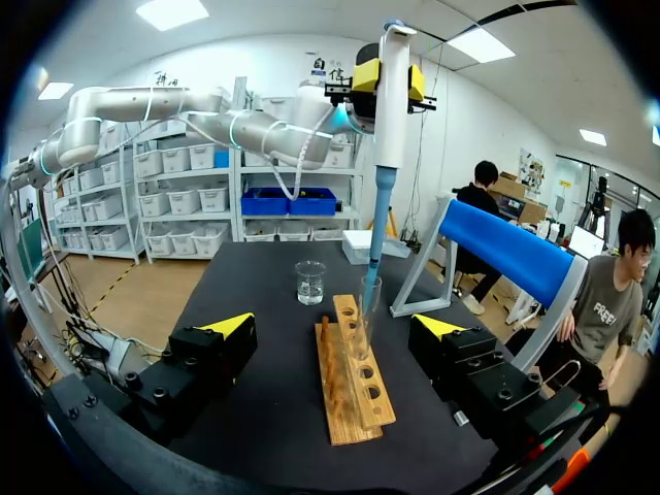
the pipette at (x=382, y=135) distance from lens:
14.8 cm
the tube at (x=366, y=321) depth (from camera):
22.7 cm
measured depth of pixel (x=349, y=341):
27.5 cm
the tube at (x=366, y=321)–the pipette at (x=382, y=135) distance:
18.5 cm
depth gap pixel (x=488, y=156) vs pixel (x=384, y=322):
219.6 cm
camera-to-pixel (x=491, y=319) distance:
144.0 cm
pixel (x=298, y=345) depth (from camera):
36.1 cm
